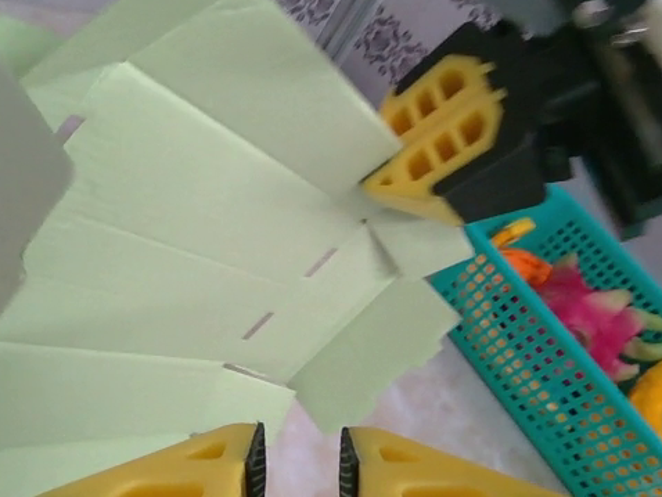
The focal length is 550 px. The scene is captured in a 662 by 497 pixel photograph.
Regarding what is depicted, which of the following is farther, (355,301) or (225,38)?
(355,301)

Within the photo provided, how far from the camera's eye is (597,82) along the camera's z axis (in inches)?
6.49

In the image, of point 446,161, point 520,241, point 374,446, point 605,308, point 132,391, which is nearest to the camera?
point 374,446

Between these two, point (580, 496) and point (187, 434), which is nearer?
point (187, 434)

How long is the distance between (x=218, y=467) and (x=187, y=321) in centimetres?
15.7

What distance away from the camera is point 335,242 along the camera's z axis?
24.5 centimetres

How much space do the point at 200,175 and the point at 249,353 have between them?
0.124 m

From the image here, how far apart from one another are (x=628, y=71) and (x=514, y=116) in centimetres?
3.2

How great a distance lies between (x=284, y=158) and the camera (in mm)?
188

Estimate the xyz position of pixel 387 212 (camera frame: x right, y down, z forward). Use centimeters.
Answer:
(2.4, -1.6, 24.1)

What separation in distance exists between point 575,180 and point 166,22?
605mm

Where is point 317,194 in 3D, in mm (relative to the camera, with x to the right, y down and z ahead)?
(-5, -21, 214)

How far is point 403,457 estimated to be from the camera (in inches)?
3.11

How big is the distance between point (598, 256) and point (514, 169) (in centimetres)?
49.2

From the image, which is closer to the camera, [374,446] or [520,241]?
[374,446]

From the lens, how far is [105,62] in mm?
127

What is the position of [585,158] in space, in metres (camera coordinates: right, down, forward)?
(0.088, -0.031, 0.194)

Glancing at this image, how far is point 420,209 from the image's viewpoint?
0.205 m

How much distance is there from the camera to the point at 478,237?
0.453 metres

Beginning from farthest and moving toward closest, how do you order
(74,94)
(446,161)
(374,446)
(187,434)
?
(187,434) → (446,161) → (74,94) → (374,446)

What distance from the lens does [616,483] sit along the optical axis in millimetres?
433

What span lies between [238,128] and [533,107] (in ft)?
0.296

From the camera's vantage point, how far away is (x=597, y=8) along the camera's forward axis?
12.4 cm
